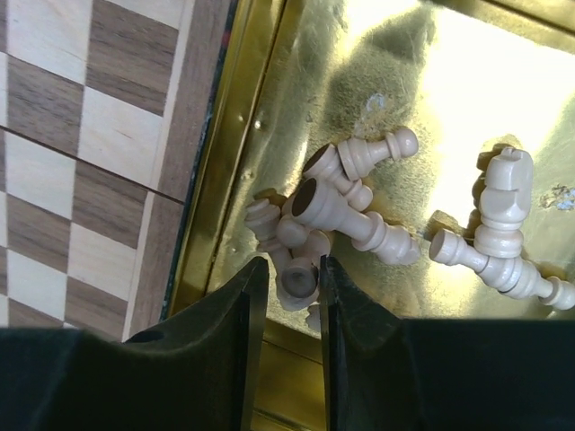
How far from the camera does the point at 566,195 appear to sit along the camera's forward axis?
0.450 feet

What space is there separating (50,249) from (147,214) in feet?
0.183

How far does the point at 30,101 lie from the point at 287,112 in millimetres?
96

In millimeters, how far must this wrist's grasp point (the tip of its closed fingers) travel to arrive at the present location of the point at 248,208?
29

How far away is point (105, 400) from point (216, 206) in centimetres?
13.2

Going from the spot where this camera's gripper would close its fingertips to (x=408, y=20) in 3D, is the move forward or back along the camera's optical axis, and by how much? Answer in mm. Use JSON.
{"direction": "back", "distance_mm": 21}

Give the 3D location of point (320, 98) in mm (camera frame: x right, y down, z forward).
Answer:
(12, -44, 145)

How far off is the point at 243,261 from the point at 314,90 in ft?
0.271

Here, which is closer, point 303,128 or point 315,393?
point 303,128

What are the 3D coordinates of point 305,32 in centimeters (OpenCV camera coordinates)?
(0.6, -6.5, 13.8)

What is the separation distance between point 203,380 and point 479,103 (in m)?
0.126

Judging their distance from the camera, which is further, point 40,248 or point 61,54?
point 40,248

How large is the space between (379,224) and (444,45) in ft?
0.215

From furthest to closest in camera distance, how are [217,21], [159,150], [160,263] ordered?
[160,263], [159,150], [217,21]

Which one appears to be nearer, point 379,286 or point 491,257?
point 491,257

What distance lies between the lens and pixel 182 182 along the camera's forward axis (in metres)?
0.149

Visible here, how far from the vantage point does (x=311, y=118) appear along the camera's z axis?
14.9 cm

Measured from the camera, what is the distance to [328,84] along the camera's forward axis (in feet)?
0.468

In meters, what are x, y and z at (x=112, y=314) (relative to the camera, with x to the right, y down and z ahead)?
(-0.081, 0.046, 0.185)

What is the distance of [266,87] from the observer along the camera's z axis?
0.148 m

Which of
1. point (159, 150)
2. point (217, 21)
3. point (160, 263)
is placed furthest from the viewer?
point (160, 263)

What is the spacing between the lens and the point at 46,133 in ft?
0.507

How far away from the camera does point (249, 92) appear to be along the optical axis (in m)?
0.148

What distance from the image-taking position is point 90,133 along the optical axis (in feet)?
0.492

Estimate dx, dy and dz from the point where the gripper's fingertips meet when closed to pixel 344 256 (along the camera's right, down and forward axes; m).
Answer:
(0.023, -0.001, 0.018)

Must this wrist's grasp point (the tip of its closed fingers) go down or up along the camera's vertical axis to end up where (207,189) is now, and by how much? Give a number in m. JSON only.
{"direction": "up", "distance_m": 0.030}

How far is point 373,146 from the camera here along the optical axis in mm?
137
